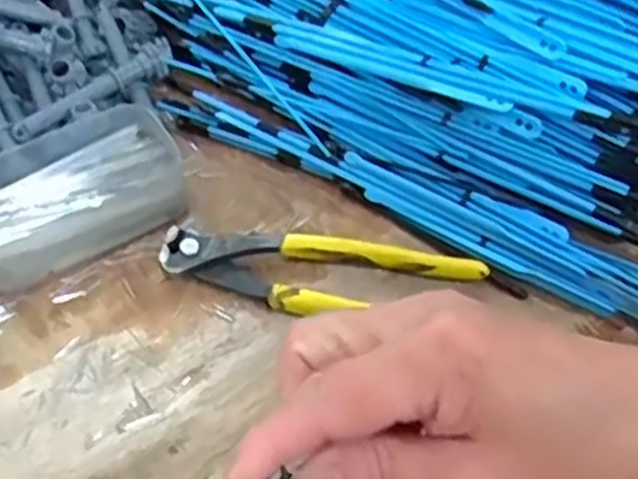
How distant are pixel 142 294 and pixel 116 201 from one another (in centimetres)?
5.4

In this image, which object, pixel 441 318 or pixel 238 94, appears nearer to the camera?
pixel 441 318

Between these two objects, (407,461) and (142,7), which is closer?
(407,461)

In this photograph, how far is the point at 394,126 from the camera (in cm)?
46.1

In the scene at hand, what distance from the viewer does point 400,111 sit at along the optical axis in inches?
18.05

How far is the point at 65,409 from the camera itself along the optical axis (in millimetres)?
383

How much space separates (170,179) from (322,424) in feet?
0.855

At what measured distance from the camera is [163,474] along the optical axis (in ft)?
1.191

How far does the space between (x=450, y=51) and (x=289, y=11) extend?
0.351 feet

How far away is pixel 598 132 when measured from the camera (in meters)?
0.417

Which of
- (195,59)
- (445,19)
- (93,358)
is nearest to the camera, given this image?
(93,358)

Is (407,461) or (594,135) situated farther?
(594,135)

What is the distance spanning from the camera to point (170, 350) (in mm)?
401

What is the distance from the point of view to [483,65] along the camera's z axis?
449 millimetres

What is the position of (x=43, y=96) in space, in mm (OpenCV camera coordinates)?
(-163, -84, 483)

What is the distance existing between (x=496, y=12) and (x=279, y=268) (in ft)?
0.611

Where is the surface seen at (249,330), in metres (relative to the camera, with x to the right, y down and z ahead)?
(-0.035, 0.046, 0.409)

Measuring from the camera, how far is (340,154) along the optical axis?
463 millimetres

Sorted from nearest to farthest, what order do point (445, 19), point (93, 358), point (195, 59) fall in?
point (93, 358), point (445, 19), point (195, 59)

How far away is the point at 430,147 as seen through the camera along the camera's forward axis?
452 millimetres

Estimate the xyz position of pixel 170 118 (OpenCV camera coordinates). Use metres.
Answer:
(-0.091, -0.074, 0.499)

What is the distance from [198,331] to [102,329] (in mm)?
49

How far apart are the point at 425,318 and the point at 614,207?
241 mm
